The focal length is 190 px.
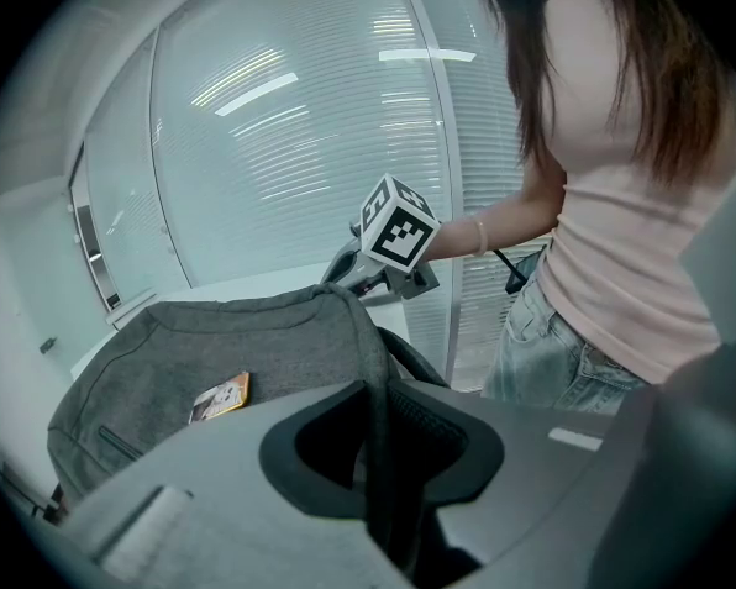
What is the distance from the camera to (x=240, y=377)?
149mm

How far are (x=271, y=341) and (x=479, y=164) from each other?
656 mm

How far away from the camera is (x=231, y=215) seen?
0.548m

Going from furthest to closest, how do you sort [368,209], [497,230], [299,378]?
[497,230] > [368,209] > [299,378]

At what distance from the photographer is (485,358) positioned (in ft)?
2.652

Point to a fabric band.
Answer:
(416,357)

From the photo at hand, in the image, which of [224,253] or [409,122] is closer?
[409,122]

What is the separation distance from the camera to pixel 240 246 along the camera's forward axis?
0.602m

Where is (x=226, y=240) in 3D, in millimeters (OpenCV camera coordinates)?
(-532, -200, 592)

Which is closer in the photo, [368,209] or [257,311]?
[368,209]

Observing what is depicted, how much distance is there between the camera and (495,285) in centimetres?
62.1

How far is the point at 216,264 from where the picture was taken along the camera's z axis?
64.2 cm

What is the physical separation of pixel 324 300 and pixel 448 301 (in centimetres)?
57.4

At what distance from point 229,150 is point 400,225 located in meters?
0.699

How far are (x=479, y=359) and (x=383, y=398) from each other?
935 millimetres

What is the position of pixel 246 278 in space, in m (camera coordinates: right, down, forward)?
(-0.450, -0.057, 0.623)

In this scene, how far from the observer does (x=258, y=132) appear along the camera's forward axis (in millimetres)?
418

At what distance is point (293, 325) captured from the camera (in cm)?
20.4
